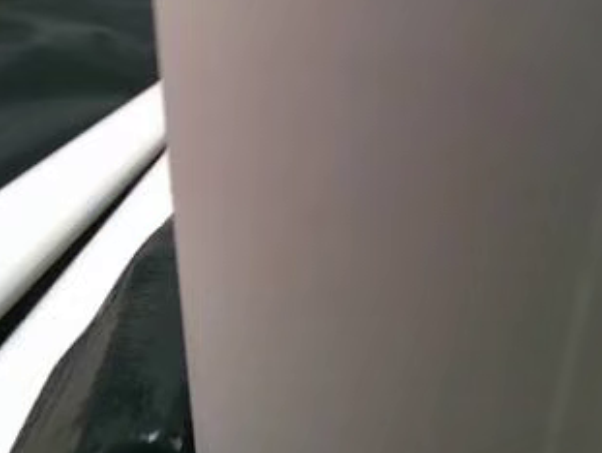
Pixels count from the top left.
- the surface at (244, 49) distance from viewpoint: 1.9 in
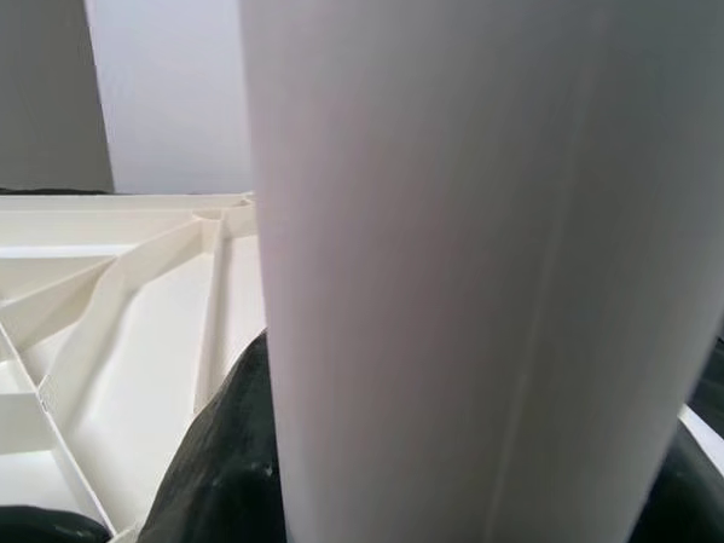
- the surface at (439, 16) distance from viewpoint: 1.5 in
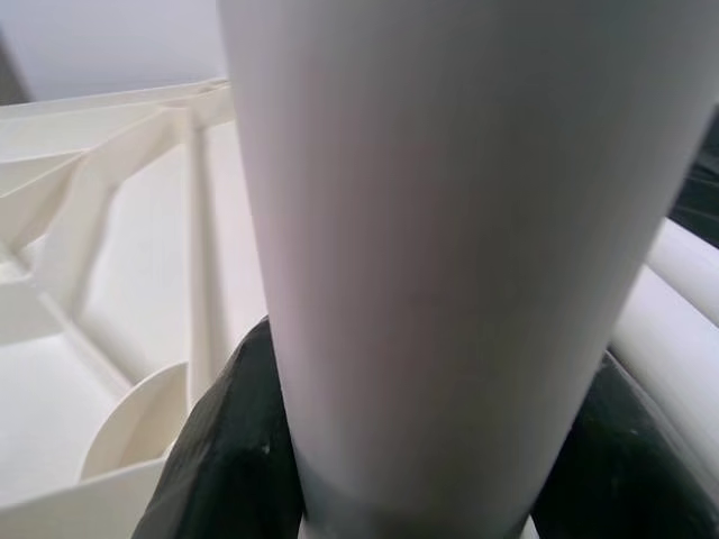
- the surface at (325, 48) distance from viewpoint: 1.6 in
